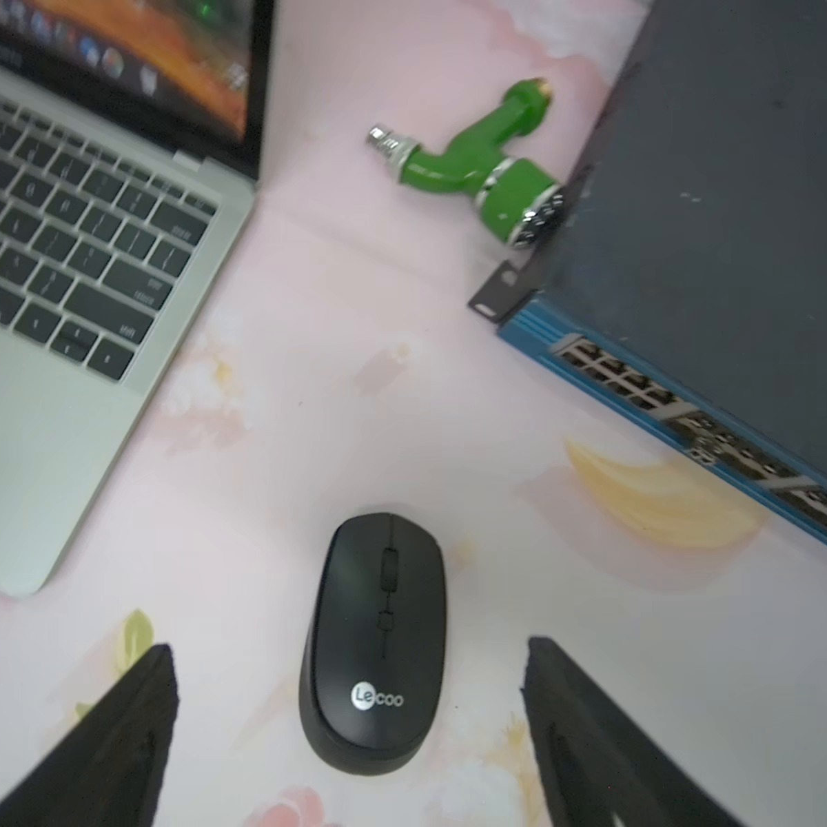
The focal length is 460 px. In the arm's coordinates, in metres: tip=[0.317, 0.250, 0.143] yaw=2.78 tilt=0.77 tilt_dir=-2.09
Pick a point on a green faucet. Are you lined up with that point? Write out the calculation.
Green faucet: pixel (479, 166)
Going straight down, the gripper lands at: (312, 609)
Gap right in the image ≈ 0.086 m
Gap up in the image ≈ 0.213 m
Image right, in the arm's axes = (cos(yaw), sin(yaw)) = (cos(2.78), sin(2.78)) = (-0.935, 0.354)
Image up, in the arm's axes = (-sin(yaw), cos(yaw)) = (-0.354, -0.935)
Move = gap right × image right + gap up × image up = 0.086 × (-0.935, 0.354) + 0.213 × (-0.354, -0.935) = (-0.156, -0.169) m
Goal = tip + move = (0.317, 0.250) + (-0.156, -0.169) = (0.161, 0.081) m
Distance to move = √((-0.156)² + (-0.169)²) = 0.230 m
Lined up (within 0.02 m)? 0.230 ≥ 0.02, so no
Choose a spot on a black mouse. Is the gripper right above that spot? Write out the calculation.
Black mouse: pixel (372, 646)
Going straight down, the gripper lands at: (312, 609)
Gap right in the image ≈ 0.025 m
Gap up in the image ≈ -0.013 m
Image right, in the arm's axes = (cos(yaw), sin(yaw)) = (cos(2.78), sin(2.78)) = (-0.935, 0.354)
Image up, in the arm's axes = (-sin(yaw), cos(yaw)) = (-0.354, -0.935)
Move = gap right × image right + gap up × image up = 0.025 × (-0.935, 0.354) + (-0.013) × (-0.354, -0.935) = (-0.019, 0.021) m
Goal = tip + move = (0.317, 0.250) + (-0.019, 0.021) = (0.298, 0.271) m
Distance to move = √((-0.019)² + 0.021²) = 0.028 m
Lined up (within 0.02 m)? 0.028 ≥ 0.02, so no
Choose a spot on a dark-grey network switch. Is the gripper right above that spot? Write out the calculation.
Dark-grey network switch: pixel (801, 251)
Going straight down, the gripper lands at: (312, 609)
Gap right in the image ≈ 0.262 m
Gap up in the image ≈ 0.171 m
Image right, in the arm's axes = (cos(yaw), sin(yaw)) = (cos(2.78), sin(2.78)) = (-0.935, 0.354)
Image up, in the arm's axes = (-sin(yaw), cos(yaw)) = (-0.354, -0.935)
Move = gap right × image right + gap up × image up = 0.262 × (-0.935, 0.354) + 0.171 × (-0.354, -0.935) = (-0.306, -0.067) m
Goal = tip + move = (0.317, 0.250) + (-0.306, -0.067) = (0.011, 0.183) m
Distance to move = √((-0.306)² + (-0.067)²) = 0.313 m
Lined up (within 0.02 m)? 0.313 ≥ 0.02, so no
